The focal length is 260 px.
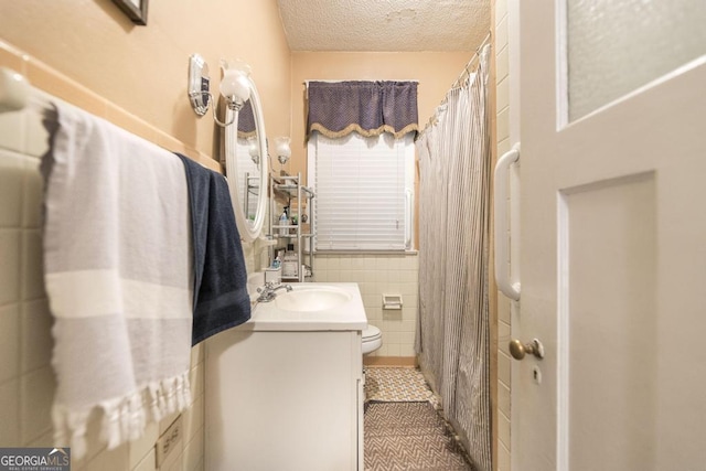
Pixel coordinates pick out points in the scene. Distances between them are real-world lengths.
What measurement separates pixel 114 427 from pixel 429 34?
8.85 feet

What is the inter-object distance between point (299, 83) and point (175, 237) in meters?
2.19

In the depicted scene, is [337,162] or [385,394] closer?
[385,394]

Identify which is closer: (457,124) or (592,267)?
(592,267)

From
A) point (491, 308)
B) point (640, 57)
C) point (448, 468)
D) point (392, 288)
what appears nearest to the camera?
point (640, 57)

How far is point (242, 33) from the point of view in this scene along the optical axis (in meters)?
1.19

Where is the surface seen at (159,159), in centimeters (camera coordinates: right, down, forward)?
(-36, -14, 48)

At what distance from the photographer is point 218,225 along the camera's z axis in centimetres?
64

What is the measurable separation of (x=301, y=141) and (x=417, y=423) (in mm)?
2230

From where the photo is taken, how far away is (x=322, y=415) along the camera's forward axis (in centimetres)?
86

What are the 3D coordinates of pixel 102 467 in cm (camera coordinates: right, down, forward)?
(-49, 45, 50)

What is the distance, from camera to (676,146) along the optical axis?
1.04 ft

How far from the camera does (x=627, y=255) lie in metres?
0.38

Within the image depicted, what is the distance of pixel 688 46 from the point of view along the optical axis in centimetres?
34

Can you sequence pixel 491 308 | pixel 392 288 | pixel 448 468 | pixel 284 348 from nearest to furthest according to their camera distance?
1. pixel 284 348
2. pixel 491 308
3. pixel 448 468
4. pixel 392 288

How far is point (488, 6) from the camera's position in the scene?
1.86 metres

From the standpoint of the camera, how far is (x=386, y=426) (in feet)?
4.94

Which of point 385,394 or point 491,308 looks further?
point 385,394

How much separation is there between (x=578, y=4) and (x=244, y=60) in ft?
4.09

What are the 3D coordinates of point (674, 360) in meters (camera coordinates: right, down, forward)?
(0.40, 0.15, 0.32)

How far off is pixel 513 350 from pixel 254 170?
3.73 feet

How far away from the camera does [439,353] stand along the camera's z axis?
1605 mm

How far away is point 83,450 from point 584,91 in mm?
946
